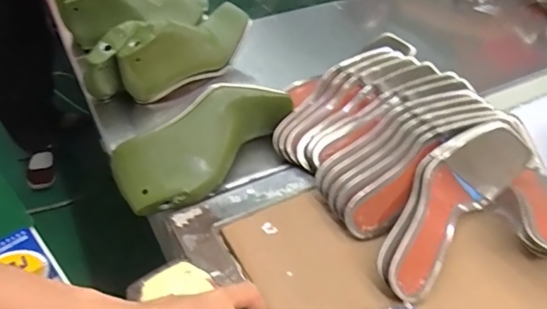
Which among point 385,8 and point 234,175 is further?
point 385,8

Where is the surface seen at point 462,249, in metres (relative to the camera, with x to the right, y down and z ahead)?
(0.194, 0.097, 0.468)

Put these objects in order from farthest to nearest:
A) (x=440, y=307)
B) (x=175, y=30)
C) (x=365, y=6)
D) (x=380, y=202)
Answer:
1. (x=365, y=6)
2. (x=175, y=30)
3. (x=380, y=202)
4. (x=440, y=307)

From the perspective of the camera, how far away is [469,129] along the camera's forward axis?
506 mm

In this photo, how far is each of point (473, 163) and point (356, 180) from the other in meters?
0.127

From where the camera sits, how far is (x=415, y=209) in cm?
44.9

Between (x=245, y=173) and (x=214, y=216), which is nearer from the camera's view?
(x=214, y=216)

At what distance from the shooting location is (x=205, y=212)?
0.508 m

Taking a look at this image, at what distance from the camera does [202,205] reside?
512 mm

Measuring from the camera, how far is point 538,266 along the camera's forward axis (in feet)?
1.503

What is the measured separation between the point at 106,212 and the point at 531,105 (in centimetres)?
130.4

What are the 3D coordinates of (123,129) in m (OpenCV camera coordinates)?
(-0.212, -0.035, 0.638)

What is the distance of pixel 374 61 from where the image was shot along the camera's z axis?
61.5 cm

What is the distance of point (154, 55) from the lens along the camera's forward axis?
621mm

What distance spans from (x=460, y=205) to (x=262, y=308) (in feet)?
0.905

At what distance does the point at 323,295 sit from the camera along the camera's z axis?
42.8cm

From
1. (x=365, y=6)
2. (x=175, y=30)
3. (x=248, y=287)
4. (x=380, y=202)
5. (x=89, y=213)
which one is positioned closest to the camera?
(x=248, y=287)

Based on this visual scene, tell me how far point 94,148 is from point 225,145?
1.232 metres

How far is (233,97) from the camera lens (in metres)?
0.549

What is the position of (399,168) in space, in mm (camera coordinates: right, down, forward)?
(136, 15, 489)

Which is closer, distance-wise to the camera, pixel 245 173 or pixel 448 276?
pixel 448 276

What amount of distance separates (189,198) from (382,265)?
0.217 m

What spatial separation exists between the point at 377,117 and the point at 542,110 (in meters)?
0.277
